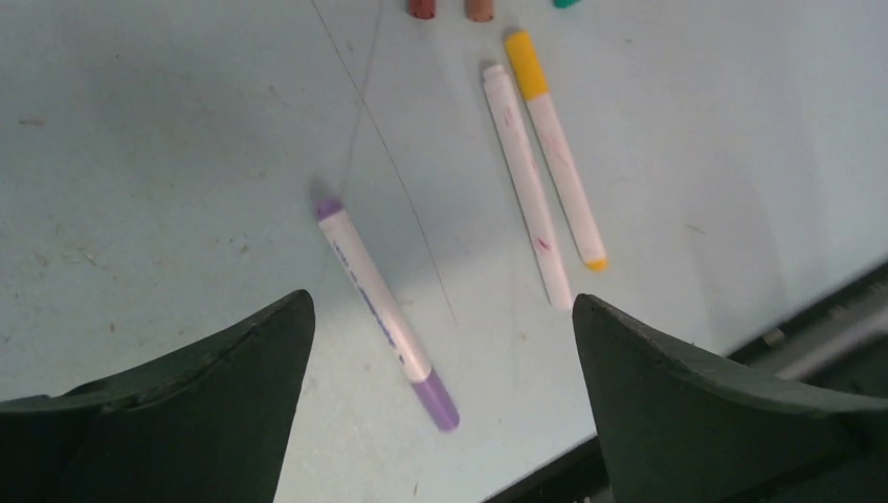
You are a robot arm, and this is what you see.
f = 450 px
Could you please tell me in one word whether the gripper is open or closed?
Open

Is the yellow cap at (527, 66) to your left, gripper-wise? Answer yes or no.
no

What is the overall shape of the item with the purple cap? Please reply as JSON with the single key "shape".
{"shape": "long thin cylinder"}

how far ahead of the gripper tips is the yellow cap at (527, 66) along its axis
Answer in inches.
Estimated 4.7 inches.

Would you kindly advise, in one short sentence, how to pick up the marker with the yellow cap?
Grip it gently across the middle of its barrel, taking care not to knock the white marker beside it.

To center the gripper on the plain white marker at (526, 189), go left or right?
Right, as far as I can tell.

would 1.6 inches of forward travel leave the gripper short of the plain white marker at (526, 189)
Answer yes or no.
yes

